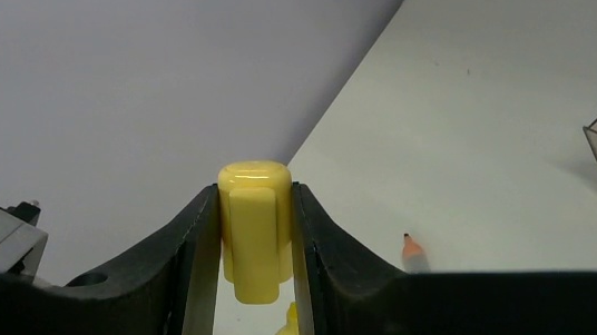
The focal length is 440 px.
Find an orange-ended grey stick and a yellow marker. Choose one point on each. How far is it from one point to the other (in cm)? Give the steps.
Orange-ended grey stick: at (416, 260), depth ≈ 45.9 cm
Yellow marker: at (254, 188), depth ≈ 13.5 cm
Difference across the image ≈ 19.2 cm
Depth difference = 45.9 - 13.5 = 32.4 cm
Total distance = √(difference across the image² + depth difference²) = √(19.2² + 32.4²) = 37.7 cm
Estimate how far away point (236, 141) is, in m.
0.65
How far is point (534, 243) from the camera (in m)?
0.40
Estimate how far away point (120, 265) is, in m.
0.08
